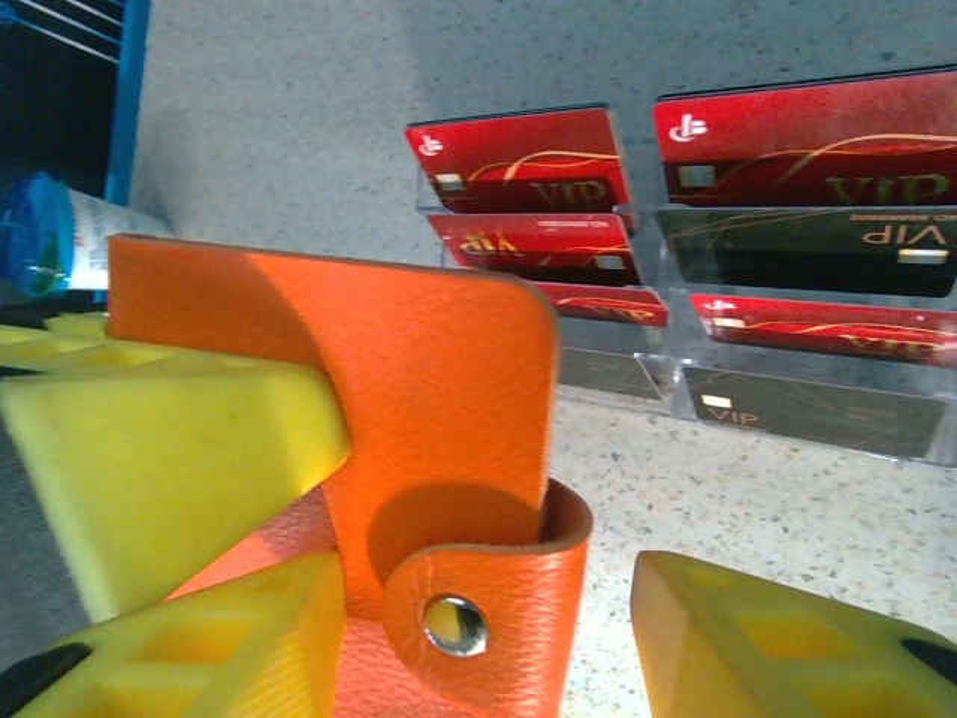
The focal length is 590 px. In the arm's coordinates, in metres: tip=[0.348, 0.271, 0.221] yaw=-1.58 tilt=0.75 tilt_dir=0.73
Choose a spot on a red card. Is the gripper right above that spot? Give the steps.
Red card: pixel (853, 141)
Going straight down, the gripper lands at: (489, 582)
Error right in the picture ≈ 0.053 m
Error up in the picture ≈ 0.099 m
Picture right, in the arm's axes = (cos(yaw), sin(yaw)) = (cos(-1.58), sin(-1.58)) = (-0.009, -1.000)
Picture up, in the arm's axes = (-sin(yaw), cos(yaw)) = (1.000, -0.009)
Move = error right * picture right + error up * picture up = 0.053 * (-0.009, -1.000) + 0.099 * (1.000, -0.009) = (0.099, -0.054) m
New position = tip + move = (0.348, 0.271) + (0.099, -0.054) = (0.447, 0.217) m
Distance to move = sqrt(0.099^2 + (-0.054)^2) = 0.113 m
Lined up (within 0.02 m)? 0.113 >= 0.02, so no
